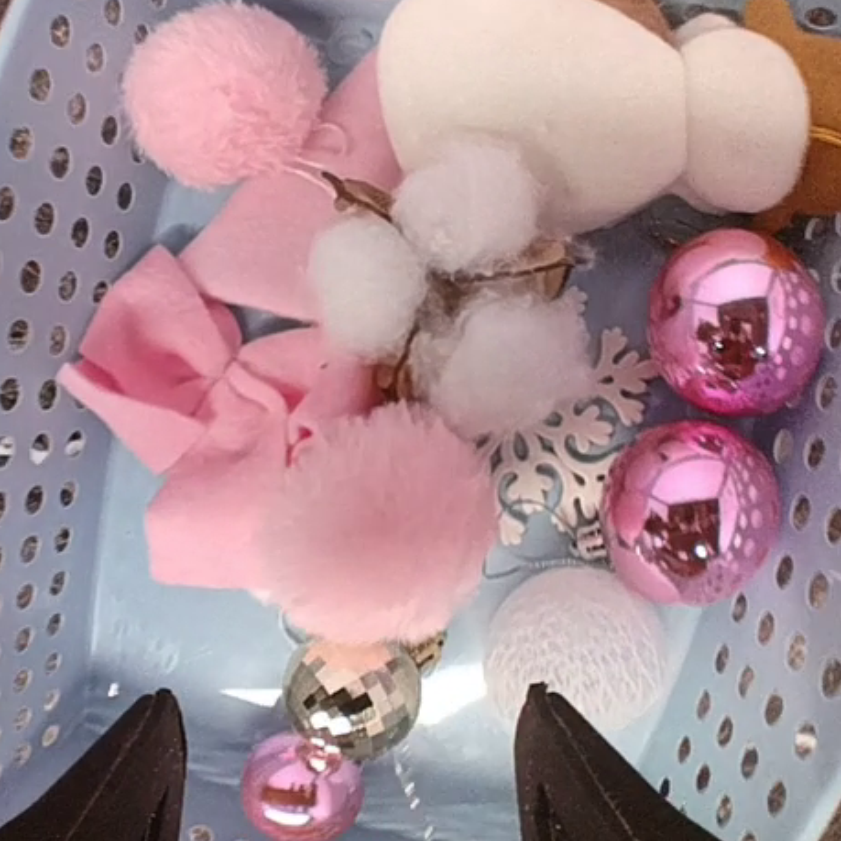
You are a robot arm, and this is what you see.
<question>Which of the pink pom-pom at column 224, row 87 or the pink felt bow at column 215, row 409 would a wiper moving downward from the image's top border reach sooner?</question>
<answer>The pink pom-pom</answer>
<question>If a pointer landed on the pink pom-pom when it was meant for the cream plush toy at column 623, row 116, which direction would correct it, right or left?</question>
<answer>Right</answer>
<question>Which direction should a lid resting on the pink felt bow be shifted in the image to cover the cream plush toy instead, right or left?</question>
<answer>Right</answer>
<question>Which way should the wrist camera pan, right or left, to push the pink pom-pom out of the image soonest?</question>
<answer>Right</answer>
